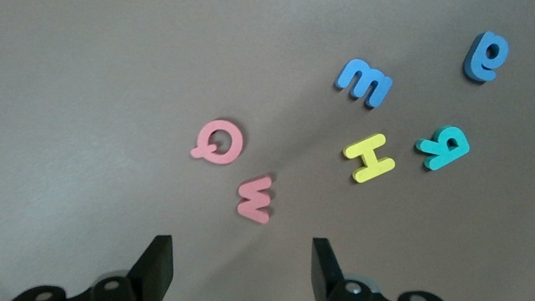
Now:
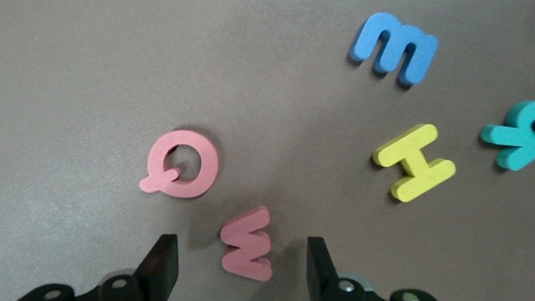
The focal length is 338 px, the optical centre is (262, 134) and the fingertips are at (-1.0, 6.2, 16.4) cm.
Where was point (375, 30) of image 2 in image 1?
[352, 70]
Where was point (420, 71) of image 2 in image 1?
[379, 99]
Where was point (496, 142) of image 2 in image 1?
[423, 150]
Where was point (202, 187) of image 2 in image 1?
[230, 158]
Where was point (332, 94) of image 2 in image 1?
[321, 107]
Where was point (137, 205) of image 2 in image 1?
[186, 165]
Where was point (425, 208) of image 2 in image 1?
[373, 188]
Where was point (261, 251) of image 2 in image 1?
[263, 204]
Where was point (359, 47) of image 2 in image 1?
[341, 79]
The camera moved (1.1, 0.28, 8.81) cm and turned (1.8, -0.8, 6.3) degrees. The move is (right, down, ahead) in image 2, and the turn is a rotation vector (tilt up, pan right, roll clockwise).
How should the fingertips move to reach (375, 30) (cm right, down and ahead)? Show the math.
Same point in image 1: (352, 70)
Lens distortion: small
With the camera's turn undone = (352, 70) rotated by (-1.8, 0.8, -6.3) degrees = (350, 71)
Shift in y = 71 - 30 = 41 px
Pixels from centre = 71 - 134 = -63 px
Depth = (focal length * move down - pixels from centre * move ahead) / shift = (338 * 0.28 - (-63) * 8.81) / 41 = (94.64 - (-555.03)) / 41 = 649.67 / 41 = 15.8 cm
Right of the camera = (x - centre x) * depth / focal length = (375 - 262) * 15.8 / 338 = 5.3 cm
Down from the camera = (y - centre y) * depth / focal length = (30 - 134) * 15.8 / 338 = -4.9 cm
From the fingertips = (right, down, depth) - fingertips = (5.3, -4.9, 15.8) - (-1.0, 6.2, 16.4) = (6.3, -11.1, -0.6) cm
Between the fingers? no
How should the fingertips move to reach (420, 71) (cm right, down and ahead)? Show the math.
Same point in image 1: (379, 99)
Lens distortion: small
With the camera's turn undone = (379, 99) rotated by (-1.8, 0.8, -6.3) degrees = (380, 97)
Shift in x = 380 - 420 = -40 px
Pixels from centre = 380 - 262 = 118 px
Depth = (focal length * move right - pixels from centre * move ahead) / shift = (338 * 1.1 - 118 * 8.81) / (-40) = (371.8 - 1039.58) / (-40) = -667.78 / (-40) = 16.7 cm
Right of the camera = (x - centre x) * depth / focal length = (420 - 262) * 16.7 / 338 = 7.8 cm
Down from the camera = (y - centre y) * depth / focal length = (71 - 134) * 16.7 / 338 = -3.1 cm
From the fingertips = (right, down, depth) - fingertips = (7.8, -3.1, 16.7) - (-1.0, 6.2, 16.4) = (8.8, -9.3, 0.3) cm
Between the fingers? no
